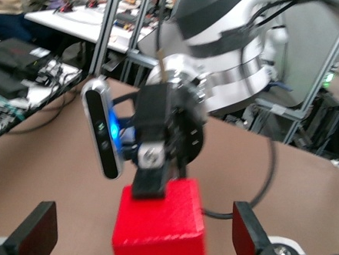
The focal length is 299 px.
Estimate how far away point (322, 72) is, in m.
2.035
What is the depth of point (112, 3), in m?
1.198
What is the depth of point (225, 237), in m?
0.687
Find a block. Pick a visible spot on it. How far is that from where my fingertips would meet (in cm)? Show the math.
Where the fingertips would meet: at (145, 208), depth ≈ 16.4 cm
Block: at (160, 230), depth ≈ 25.2 cm
Forward = object depth - fingertip depth = 25.2 - 16.4 = 8.8 cm
Right of the fingertips ≈ 0.7 cm
Down from the fingertips ≈ 5.2 cm
Total distance = √(forward² + right² + down²) = √(8.8² + 0.7² + 5.2²) = 10.2 cm
